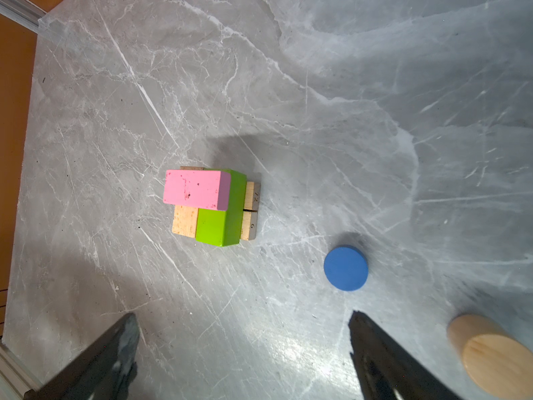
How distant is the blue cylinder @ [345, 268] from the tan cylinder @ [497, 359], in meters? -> roughly 0.080 meters
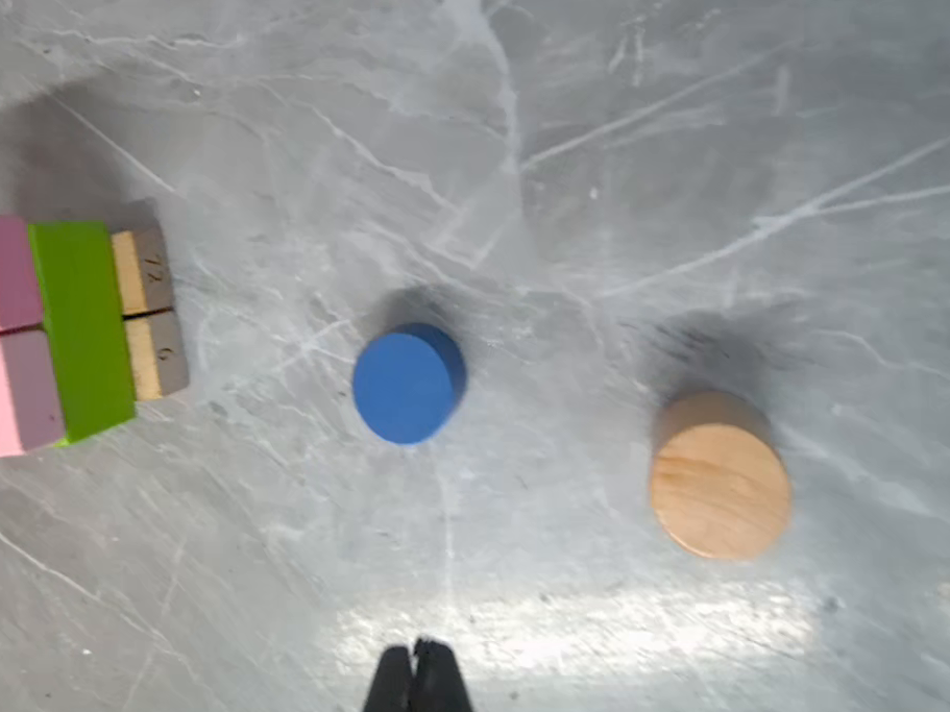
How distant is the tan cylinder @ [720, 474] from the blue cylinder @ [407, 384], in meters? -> roughly 0.081 meters
